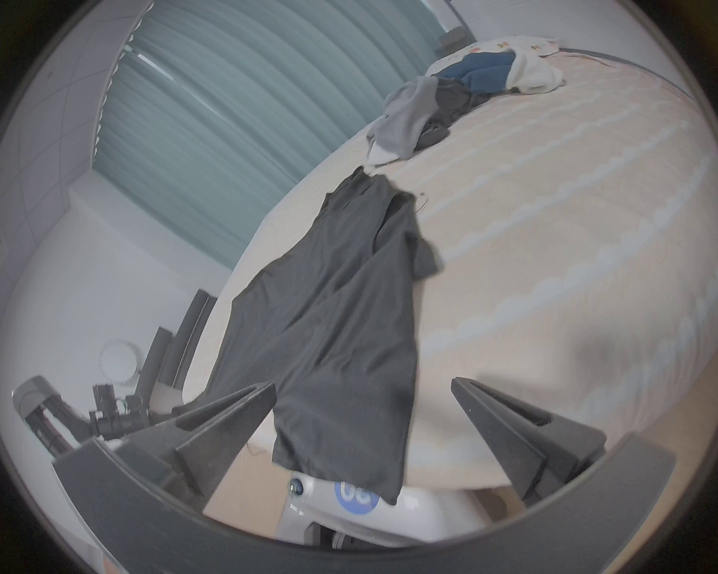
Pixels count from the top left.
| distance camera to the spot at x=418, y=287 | 17 centimetres |
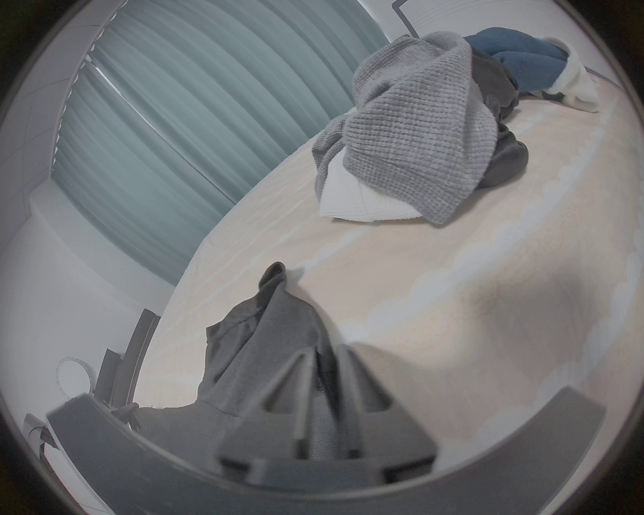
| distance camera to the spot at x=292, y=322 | 11 centimetres |
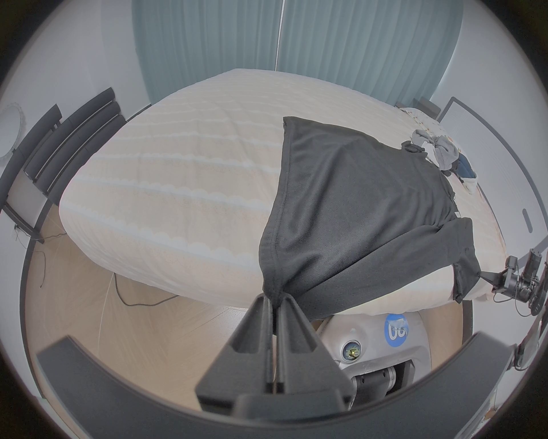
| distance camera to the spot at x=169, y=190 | 20 centimetres |
